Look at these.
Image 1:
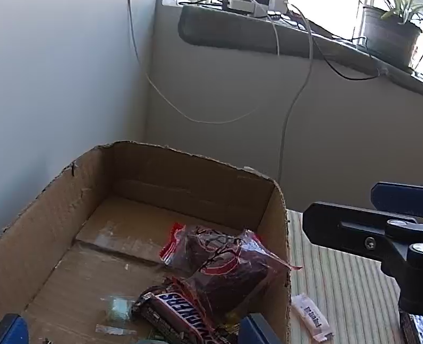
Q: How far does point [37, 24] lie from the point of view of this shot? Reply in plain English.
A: Point [37, 24] lies at roughly 0.219 meters from the camera.
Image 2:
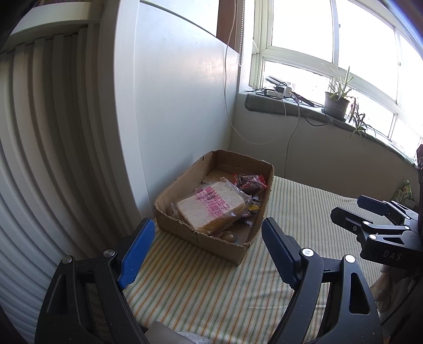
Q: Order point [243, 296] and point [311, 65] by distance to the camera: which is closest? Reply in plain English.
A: Looking at point [243, 296] and point [311, 65], what sits nearer the lens is point [243, 296].
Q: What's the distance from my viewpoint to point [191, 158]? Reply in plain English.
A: The camera is separated from point [191, 158] by 0.437 meters.
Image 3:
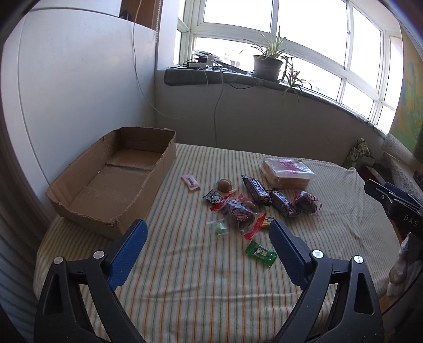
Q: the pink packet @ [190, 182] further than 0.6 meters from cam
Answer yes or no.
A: No.
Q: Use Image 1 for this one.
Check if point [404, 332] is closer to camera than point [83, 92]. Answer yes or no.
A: Yes.
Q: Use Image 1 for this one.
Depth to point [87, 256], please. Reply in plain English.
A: The camera is separated from point [87, 256] by 0.243 meters.
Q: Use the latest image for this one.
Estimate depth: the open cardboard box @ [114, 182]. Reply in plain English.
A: The camera is separated from the open cardboard box @ [114, 182] by 0.285 meters.
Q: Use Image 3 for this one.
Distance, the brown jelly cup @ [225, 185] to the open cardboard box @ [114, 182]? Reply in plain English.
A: The open cardboard box @ [114, 182] lies at a distance from the brown jelly cup @ [225, 185] of about 0.219 meters.
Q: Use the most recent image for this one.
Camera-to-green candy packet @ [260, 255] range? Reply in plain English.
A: The green candy packet @ [260, 255] is at a depth of 0.199 meters.
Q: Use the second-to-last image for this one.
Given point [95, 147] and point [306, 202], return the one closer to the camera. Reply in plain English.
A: From the camera's viewpoint, the closer of point [95, 147] and point [306, 202] is point [95, 147].
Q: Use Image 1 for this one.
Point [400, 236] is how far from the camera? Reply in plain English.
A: Point [400, 236] sits 0.101 meters from the camera.
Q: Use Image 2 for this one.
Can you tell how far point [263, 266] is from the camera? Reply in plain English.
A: Judging by eye, point [263, 266] is 0.228 meters from the camera.
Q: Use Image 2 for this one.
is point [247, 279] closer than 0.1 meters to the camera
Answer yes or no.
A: No.
